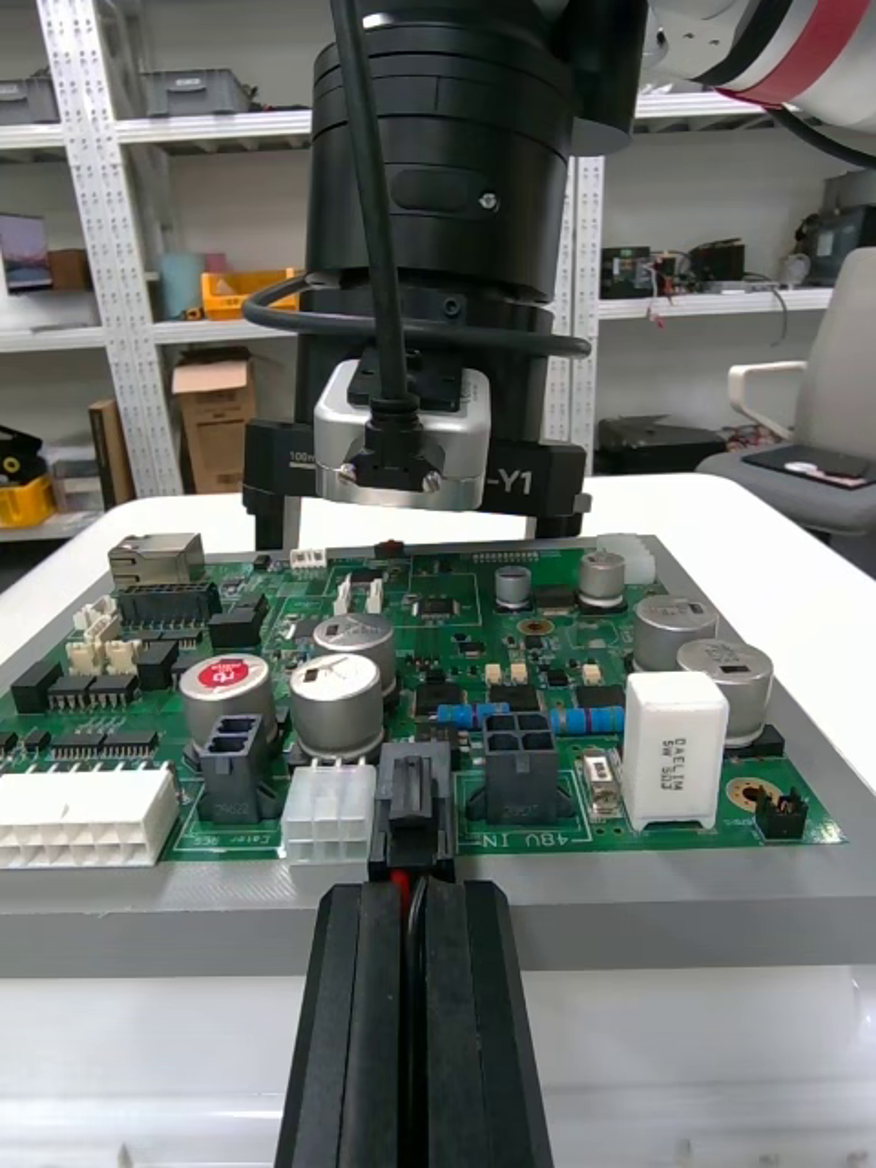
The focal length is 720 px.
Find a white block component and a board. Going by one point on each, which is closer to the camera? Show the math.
White block component: at (674, 719), depth ≈ 11.4 cm
Board: at (548, 676), depth ≈ 17.4 cm
Compare the depths: 11.4 < 17.4
Closer: white block component
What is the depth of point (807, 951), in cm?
10.8
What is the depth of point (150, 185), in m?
2.333
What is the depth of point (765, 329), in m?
2.735
